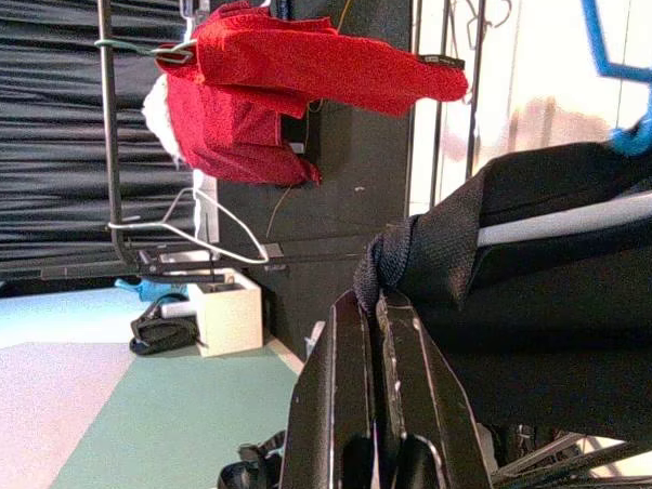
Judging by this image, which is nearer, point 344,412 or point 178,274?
point 344,412

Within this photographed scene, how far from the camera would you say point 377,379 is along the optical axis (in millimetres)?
78

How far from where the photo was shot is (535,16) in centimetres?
97.0

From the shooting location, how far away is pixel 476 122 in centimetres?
110.8

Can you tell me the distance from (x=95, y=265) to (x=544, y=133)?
96.3cm

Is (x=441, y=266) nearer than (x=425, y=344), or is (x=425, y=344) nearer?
(x=425, y=344)

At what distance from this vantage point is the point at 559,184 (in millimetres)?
116

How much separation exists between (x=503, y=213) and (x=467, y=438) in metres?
0.067

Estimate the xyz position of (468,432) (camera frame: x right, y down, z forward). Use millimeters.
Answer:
(22, 29, 67)

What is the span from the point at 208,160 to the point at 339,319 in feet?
6.297

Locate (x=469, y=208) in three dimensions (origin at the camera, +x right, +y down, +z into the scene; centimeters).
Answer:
(3.7, -0.9, 11.1)

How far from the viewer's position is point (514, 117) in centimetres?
101.7

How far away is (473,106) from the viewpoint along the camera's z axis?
1.096 metres

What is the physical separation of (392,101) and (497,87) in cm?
37.2

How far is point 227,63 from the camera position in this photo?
2.399 feet

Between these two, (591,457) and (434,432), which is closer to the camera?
(434,432)

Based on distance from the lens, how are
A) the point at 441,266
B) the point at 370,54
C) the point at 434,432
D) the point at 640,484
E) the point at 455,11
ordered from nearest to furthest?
the point at 434,432 → the point at 441,266 → the point at 640,484 → the point at 370,54 → the point at 455,11

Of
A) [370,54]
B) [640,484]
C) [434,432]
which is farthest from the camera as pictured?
[370,54]

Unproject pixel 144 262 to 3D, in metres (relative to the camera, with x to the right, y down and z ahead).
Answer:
(-0.349, 0.034, 0.840)

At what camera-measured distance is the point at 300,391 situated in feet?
0.250

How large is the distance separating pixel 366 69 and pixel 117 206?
52.7cm

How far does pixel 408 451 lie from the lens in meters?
0.064
